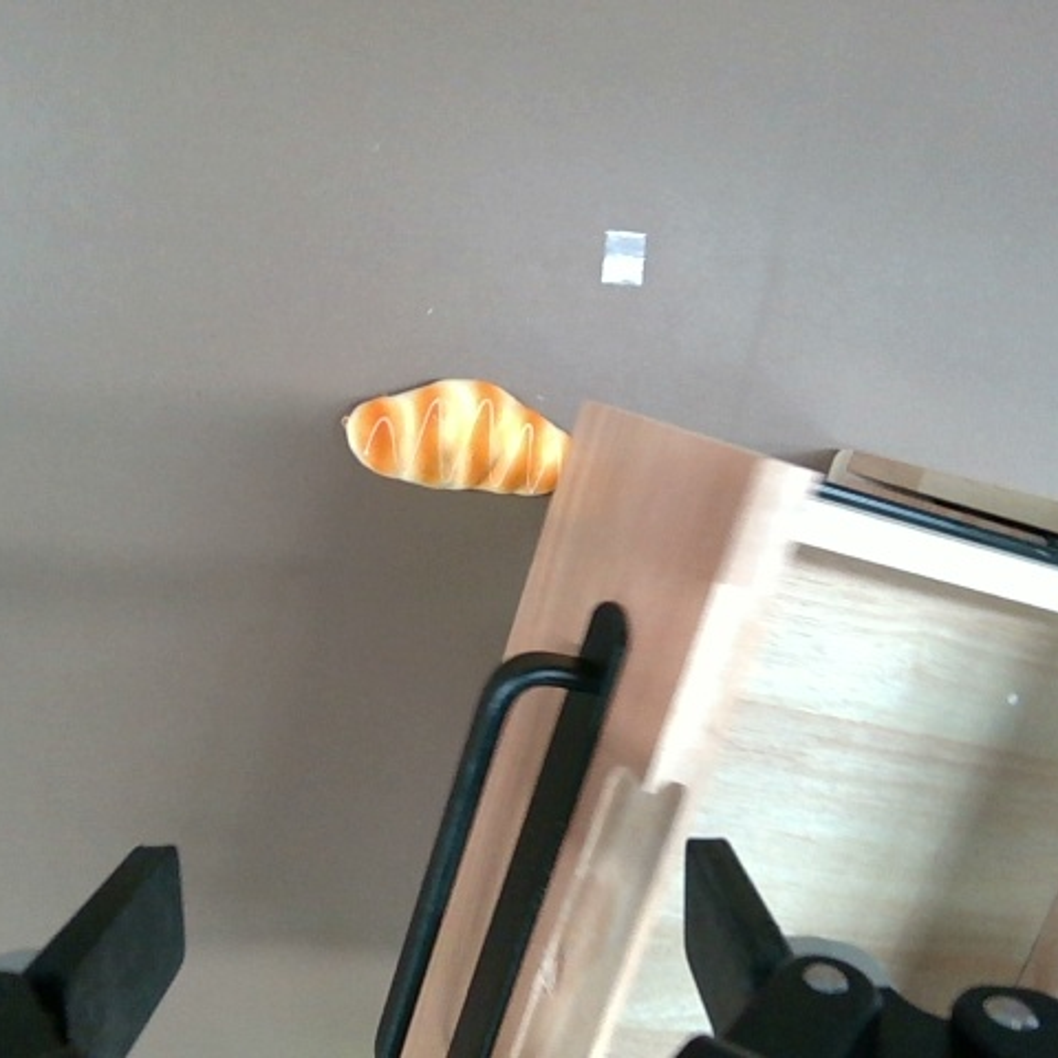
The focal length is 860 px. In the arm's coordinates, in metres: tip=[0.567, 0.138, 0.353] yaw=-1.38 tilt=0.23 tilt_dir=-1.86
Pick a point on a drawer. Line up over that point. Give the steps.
Drawer: pixel (929, 728)
Where the gripper would land: (342, 474)
Gap right in the image ≈ 0.234 m
Gap up in the image ≈ -0.083 m
Image right, in the arm's axes = (cos(yaw), sin(yaw)) = (cos(-1.38), sin(-1.38)) = (0.190, -0.982)
Image up, in the arm's axes = (-sin(yaw), cos(yaw)) = (0.982, 0.190)
Move = gap right × image right + gap up × image up = 0.234 × (0.190, -0.982) + (-0.083) × (0.982, 0.190) = (-0.037, -0.246) m
Goal = tip + move = (0.567, 0.138) + (-0.037, -0.246) = (0.530, -0.108) m
Distance to move = √((-0.037)² + (-0.246)²) = 0.249 m
Lined up before the move (within 0.02 m)? 0.249 ≥ 0.02, so no
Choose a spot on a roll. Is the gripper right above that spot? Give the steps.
Roll: pixel (452, 439)
Where the gripper would land: (342, 474)
Gap right in the image ≈ 0.059 m
Gap up in the image ≈ 0.023 m
Image right, in the arm's axes = (cos(yaw), sin(yaw)) = (cos(-1.38), sin(-1.38)) = (0.190, -0.982)
Image up, in the arm's axes = (-sin(yaw), cos(yaw)) = (0.982, 0.190)
Move = gap right × image right + gap up × image up = 0.059 × (0.190, -0.982) + 0.023 × (0.982, 0.190) = (0.034, -0.054) m
Goal = tip + move = (0.567, 0.138) + (0.034, -0.054) = (0.601, 0.084) m
Distance to move = √(0.034² + (-0.054)²) = 0.064 m
Lined up (within 0.02 m)? 0.064 ≥ 0.02, so no
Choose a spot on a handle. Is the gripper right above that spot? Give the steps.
Handle: pixel (543, 774)
Where the gripper would land: (342, 474)
Gap right in the image ≈ 0.047 m
Gap up in the image ≈ -0.047 m
Image right, in the arm's axes = (cos(yaw), sin(yaw)) = (cos(-1.38), sin(-1.38)) = (0.190, -0.982)
Image up, in the arm's axes = (-sin(yaw), cos(yaw)) = (0.982, 0.190)
Move = gap right × image right + gap up × image up = 0.047 × (0.190, -0.982) + (-0.047) × (0.982, 0.190) = (-0.037, -0.055) m
Goal = tip + move = (0.567, 0.138) + (-0.037, -0.055) = (0.530, 0.083) m
Distance to move = √((-0.037)² + (-0.055)²) = 0.066 m
Lined up (within 0.02 m)? 0.066 ≥ 0.02, so no
